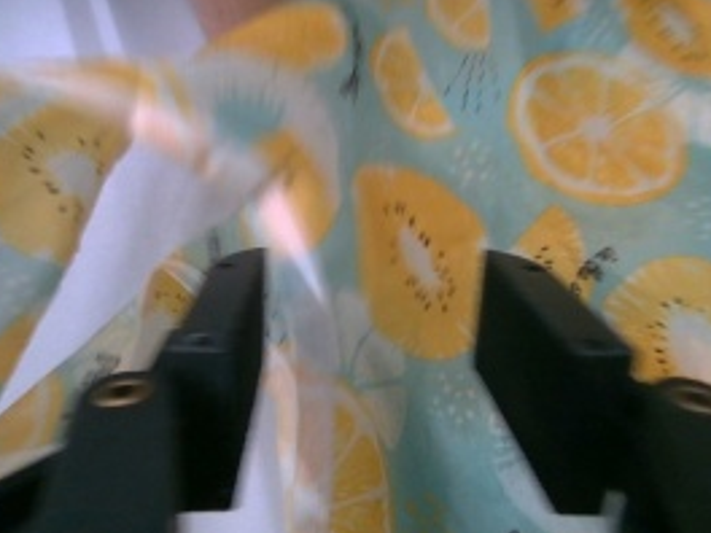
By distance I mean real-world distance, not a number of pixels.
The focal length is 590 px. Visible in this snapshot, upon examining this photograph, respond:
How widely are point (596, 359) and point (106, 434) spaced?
5.6 cm

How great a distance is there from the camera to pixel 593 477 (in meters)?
0.07

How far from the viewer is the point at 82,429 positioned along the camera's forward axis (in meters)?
0.06

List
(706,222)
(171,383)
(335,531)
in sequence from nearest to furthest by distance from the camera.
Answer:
(171,383)
(335,531)
(706,222)

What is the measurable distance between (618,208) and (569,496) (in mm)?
112

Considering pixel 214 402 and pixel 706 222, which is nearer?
pixel 214 402

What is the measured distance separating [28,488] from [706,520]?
0.224 feet

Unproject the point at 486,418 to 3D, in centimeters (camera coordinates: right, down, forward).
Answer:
(2.9, 3.4, 13.3)

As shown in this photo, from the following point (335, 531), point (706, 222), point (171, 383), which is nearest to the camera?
point (171, 383)

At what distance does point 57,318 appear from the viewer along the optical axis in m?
0.17

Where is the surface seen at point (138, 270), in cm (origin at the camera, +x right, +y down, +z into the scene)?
(-6.5, 0.1, 17.2)

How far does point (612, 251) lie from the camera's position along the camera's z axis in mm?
162

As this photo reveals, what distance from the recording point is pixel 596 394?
6.9 centimetres

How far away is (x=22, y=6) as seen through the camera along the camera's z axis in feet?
0.77

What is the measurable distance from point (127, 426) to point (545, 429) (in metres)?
0.05

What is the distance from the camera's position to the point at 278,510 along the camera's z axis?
0.14 meters

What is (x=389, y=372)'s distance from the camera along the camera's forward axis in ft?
0.48

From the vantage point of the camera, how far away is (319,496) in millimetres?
133

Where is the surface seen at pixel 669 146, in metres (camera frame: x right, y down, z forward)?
(0.090, -0.035, 0.174)

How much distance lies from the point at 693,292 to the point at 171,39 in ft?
0.64

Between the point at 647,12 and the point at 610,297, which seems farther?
the point at 647,12

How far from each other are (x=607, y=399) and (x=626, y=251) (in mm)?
104
